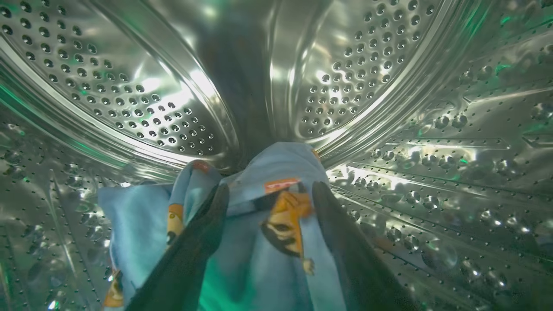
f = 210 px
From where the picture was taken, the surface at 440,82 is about 8.1 inches away.
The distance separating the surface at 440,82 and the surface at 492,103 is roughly 2.0 inches.
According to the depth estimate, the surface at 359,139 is 10.3 inches from the camera.
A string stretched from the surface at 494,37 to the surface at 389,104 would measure 4.0 inches.
